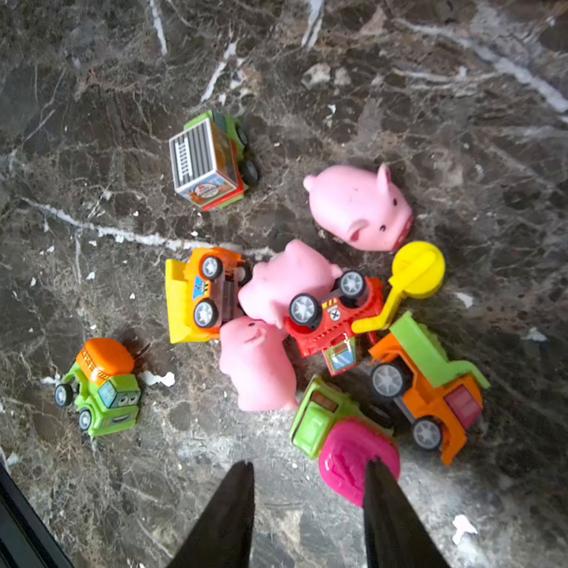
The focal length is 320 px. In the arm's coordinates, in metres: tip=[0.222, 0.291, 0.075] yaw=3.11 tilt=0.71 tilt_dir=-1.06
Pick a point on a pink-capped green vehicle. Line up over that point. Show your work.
Pink-capped green vehicle: pixel (339, 444)
Where the gripper would land: (336, 443)
Gap right in the picture ≈ 0.001 m
Gap up in the picture ≈ -0.001 m
Picture right, in the arm's axes = (cos(yaw), sin(yaw)) = (cos(3.11), sin(3.11)) = (-1.000, 0.032)
Picture up, in the arm's axes = (-sin(yaw), cos(yaw)) = (-0.032, -1.000)
Move = gap right × picture right + gap up × picture up = 0.001 × (-1.000, 0.032) + (-0.001) × (-0.032, -1.000) = (-0.001, 0.001) m
Goal = tip + move = (0.222, 0.291) + (-0.001, 0.001) = (0.221, 0.292) m
Distance to move = √((-0.001)² + 0.001²) = 0.001 m
Already lined up (within 0.02 m)? 0.001 < 0.02, so yes
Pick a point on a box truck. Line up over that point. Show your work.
Box truck: pixel (211, 159)
Where the gripper would land: (336, 443)
Gap right in the picture ≈ -0.059 m
Gap up in the picture ≈ 0.115 m
Picture right, in the arm's axes = (cos(yaw), sin(yaw)) = (cos(3.11), sin(3.11)) = (-1.000, 0.032)
Picture up, in the arm's axes = (-sin(yaw), cos(yaw)) = (-0.032, -1.000)
Move = gap right × picture right + gap up × picture up = -0.059 × (-1.000, 0.032) + 0.115 × (-0.032, -1.000) = (0.055, -0.117) m
Goal = tip + move = (0.222, 0.291) + (0.055, -0.117) = (0.277, 0.174) m
Distance to move = √(0.055² + (-0.117)²) = 0.129 m
Already lined up (within 0.02 m)? 0.129 ≥ 0.02, so no
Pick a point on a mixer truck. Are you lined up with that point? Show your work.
Mixer truck: pixel (104, 388)
Where the gripper would land: (336, 443)
Gap right in the picture ≈ -0.141 m
Gap up in the picture ≈ 0.009 m
Picture right, in the arm's axes = (cos(yaw), sin(yaw)) = (cos(3.11), sin(3.11)) = (-1.000, 0.032)
Picture up, in the arm's axes = (-sin(yaw), cos(yaw)) = (-0.032, -1.000)
Move = gap right × picture right + gap up × picture up = -0.141 × (-1.000, 0.032) + 0.009 × (-0.032, -1.000) = (0.141, -0.014) m
Goal = tip + move = (0.222, 0.291) + (0.141, -0.014) = (0.363, 0.277) m
Distance to move = √(0.141² + (-0.014)²) = 0.142 m
Lined up (within 0.02 m)? 0.142 ≥ 0.02, so no
